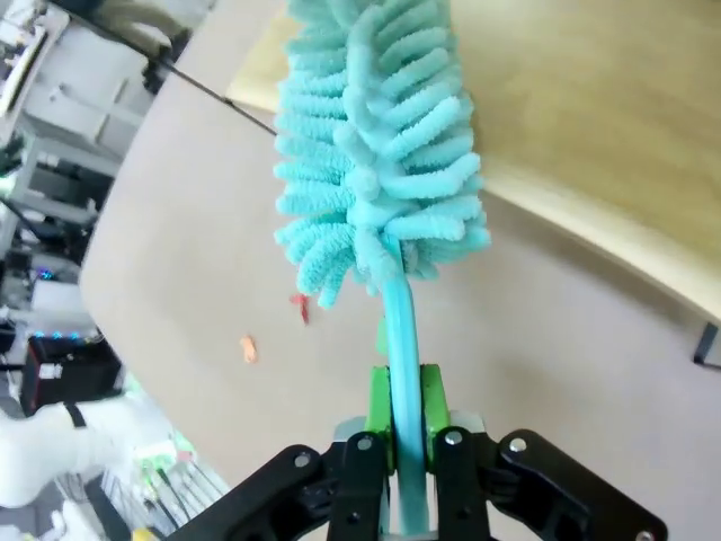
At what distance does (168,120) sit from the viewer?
553mm

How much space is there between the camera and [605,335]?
268mm

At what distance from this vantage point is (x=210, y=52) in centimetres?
54.1

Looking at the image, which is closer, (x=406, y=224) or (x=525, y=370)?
(x=406, y=224)

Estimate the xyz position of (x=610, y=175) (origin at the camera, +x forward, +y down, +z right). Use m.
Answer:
(0.273, -0.084, 0.204)

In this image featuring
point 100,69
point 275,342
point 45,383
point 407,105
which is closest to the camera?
point 407,105

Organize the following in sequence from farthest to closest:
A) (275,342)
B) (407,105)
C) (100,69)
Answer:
(100,69), (275,342), (407,105)

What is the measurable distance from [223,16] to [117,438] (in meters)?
0.702

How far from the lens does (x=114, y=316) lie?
55.2cm

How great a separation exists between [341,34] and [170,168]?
0.464m

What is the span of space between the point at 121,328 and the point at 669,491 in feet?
2.231

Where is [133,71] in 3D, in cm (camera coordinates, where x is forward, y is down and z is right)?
(208.4, -131.4, -137.0)

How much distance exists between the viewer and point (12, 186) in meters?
1.403

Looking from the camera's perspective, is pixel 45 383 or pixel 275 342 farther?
pixel 45 383

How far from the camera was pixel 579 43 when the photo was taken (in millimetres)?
290

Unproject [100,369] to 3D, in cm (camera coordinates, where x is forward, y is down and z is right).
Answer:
(170.2, 42.5, -121.6)

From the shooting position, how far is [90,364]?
165.8 centimetres

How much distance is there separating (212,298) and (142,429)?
0.320 metres

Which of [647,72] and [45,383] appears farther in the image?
[45,383]

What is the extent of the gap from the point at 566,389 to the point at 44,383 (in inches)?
78.88

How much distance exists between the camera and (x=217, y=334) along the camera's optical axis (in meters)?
0.445

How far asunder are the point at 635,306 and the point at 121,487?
94.7 cm

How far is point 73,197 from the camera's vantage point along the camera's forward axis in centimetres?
173.9
